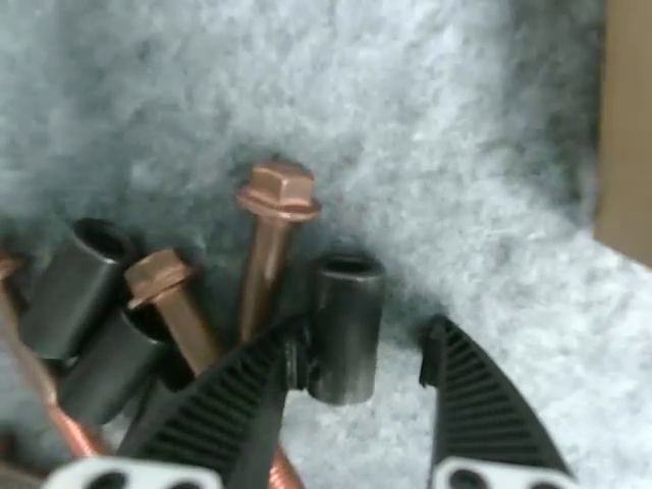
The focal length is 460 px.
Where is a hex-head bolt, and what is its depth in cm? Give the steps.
Pixel: (157, 279)
Edges: (137, 263), (219, 350)
Apparent size = sqrt((219 - 137)^2 + (350 - 263)^2) = 120 px
True size ≈ 2.9 cm
Distance = focal length * true size / apparent size = 460 * 2.9 / 120 = 11.1 cm
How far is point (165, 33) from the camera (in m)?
0.108
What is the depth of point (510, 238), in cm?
11.1
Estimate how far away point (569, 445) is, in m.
0.124
